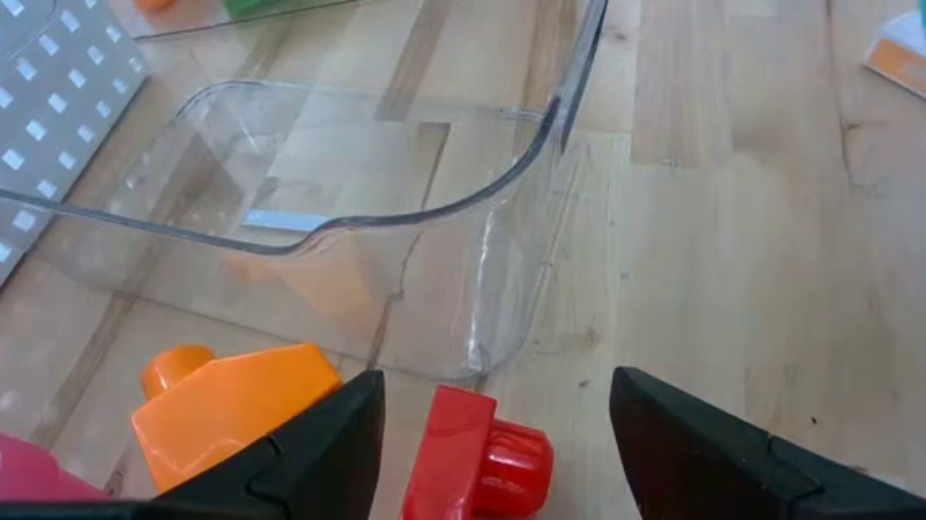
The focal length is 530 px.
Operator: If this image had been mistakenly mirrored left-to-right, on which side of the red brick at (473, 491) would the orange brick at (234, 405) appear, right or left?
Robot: Right.
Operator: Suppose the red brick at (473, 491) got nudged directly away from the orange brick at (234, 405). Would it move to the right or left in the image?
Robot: Right.
